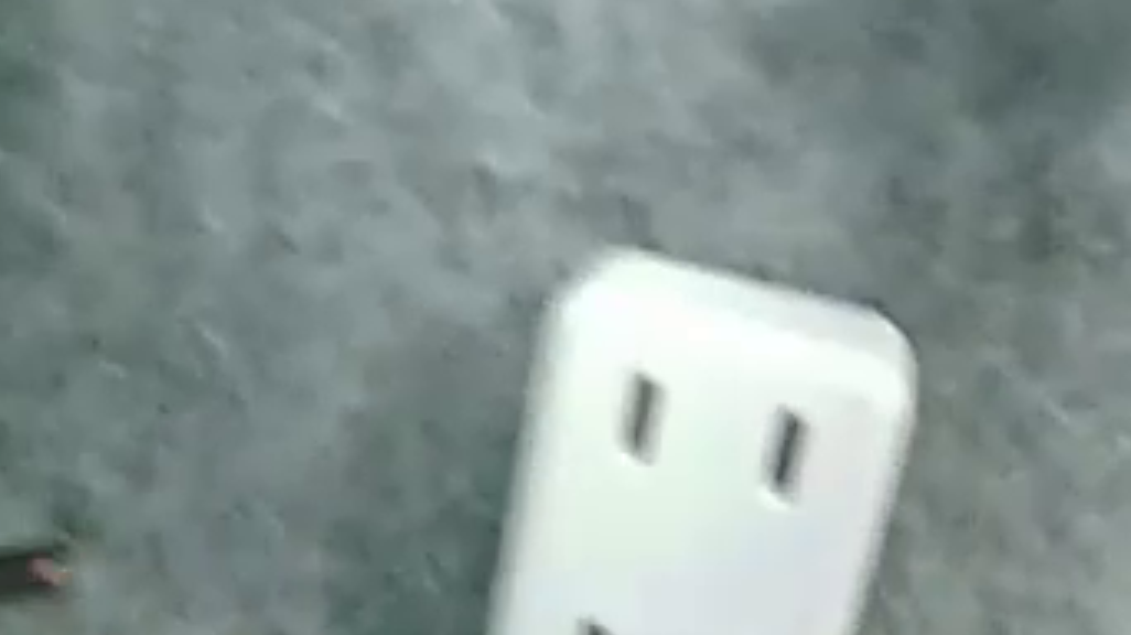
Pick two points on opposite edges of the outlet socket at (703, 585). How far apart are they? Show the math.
Physical span ≈ 3.1 cm
Opposite edges: (505, 536), (855, 624)
Span in pixels = √((855 − 505)² + (624 − 536)²) = 361 px
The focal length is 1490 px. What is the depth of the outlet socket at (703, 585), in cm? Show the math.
Distance from the camera = focal length × physical span / span in pixels = 1490 × 3.1 / 361 = 12.8 cm
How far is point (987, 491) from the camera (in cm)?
13.4
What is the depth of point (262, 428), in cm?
14.5
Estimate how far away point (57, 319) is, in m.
0.14
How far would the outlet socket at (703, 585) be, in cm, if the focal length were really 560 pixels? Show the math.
Distance from the camera = focal length × physical span / span in pixels = 560 × 3.1 / 361 = 4.8 cm
